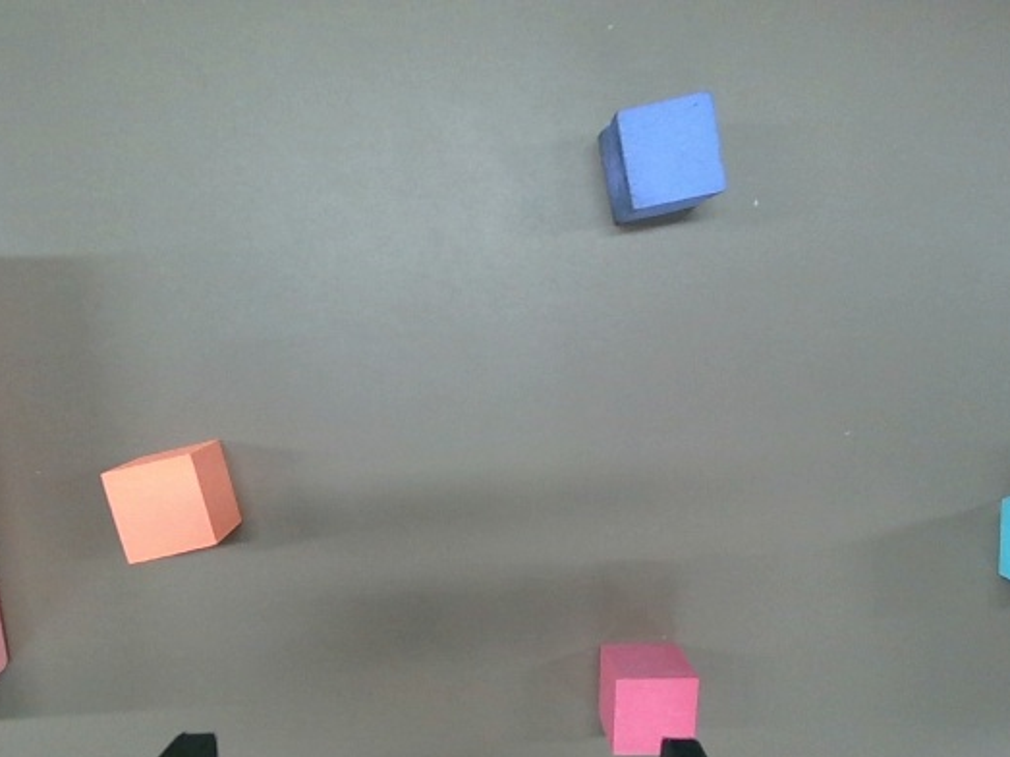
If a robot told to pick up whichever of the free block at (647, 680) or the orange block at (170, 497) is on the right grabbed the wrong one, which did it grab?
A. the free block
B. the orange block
B
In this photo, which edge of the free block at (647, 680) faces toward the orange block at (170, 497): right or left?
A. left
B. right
A
